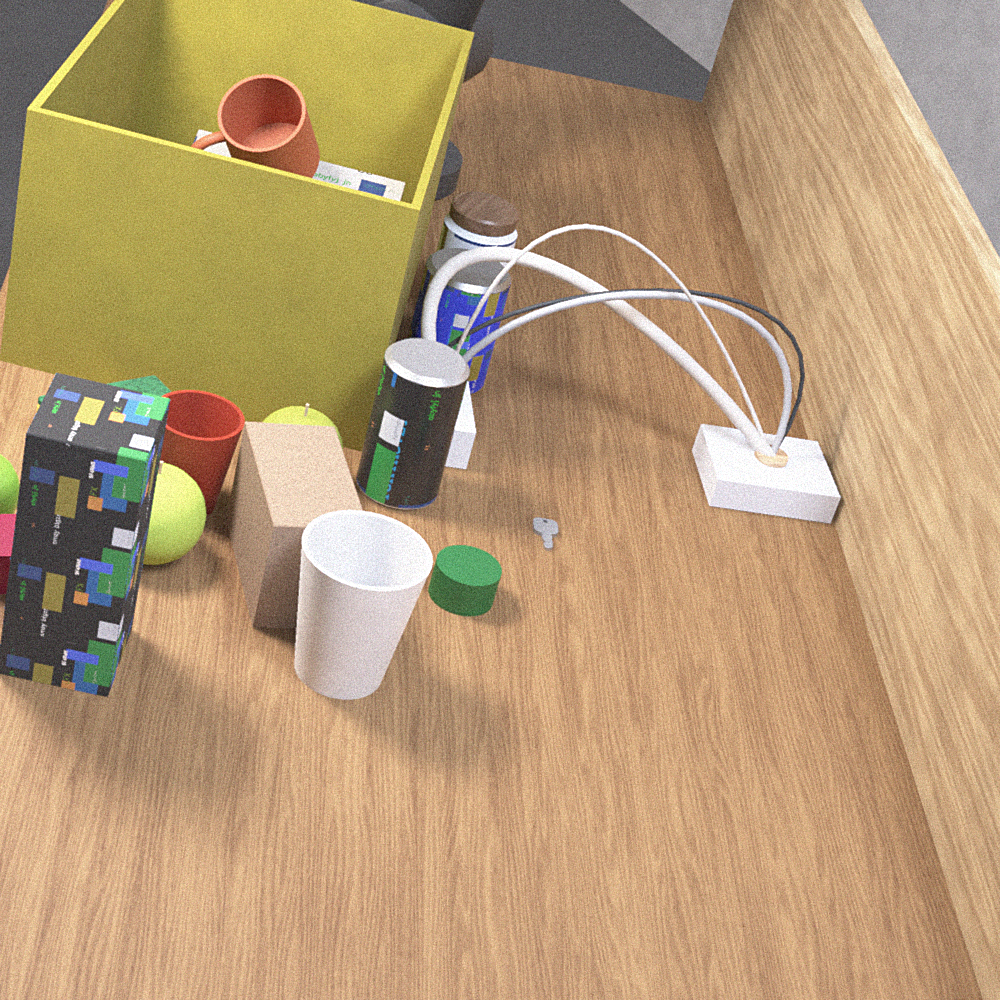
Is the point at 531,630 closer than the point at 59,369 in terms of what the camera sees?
Yes

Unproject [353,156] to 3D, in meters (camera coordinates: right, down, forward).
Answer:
(-0.140, -0.328, 1.877)

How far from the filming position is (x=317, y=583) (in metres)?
1.276

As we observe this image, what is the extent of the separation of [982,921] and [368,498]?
567mm

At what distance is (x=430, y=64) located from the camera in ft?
5.974

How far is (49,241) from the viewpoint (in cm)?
151.4

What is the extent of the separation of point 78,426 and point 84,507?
5.0 centimetres

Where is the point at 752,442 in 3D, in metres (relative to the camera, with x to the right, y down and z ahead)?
(0.214, -0.049, 1.663)

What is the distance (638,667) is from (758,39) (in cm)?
102.3

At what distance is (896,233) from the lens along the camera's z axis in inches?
64.74

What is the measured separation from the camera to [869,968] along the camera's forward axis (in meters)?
1.235

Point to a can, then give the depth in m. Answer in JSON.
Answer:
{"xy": [412, 424], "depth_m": 1.485}

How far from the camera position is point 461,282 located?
5.359 ft

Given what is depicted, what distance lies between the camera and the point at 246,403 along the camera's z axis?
5.169 ft

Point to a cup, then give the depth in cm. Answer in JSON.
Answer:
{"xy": [349, 614], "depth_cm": 127.8}

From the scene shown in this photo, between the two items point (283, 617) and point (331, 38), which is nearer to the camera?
point (283, 617)

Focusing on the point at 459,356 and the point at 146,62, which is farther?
the point at 146,62

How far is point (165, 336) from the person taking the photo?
1550 mm

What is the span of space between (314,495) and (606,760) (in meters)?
0.272
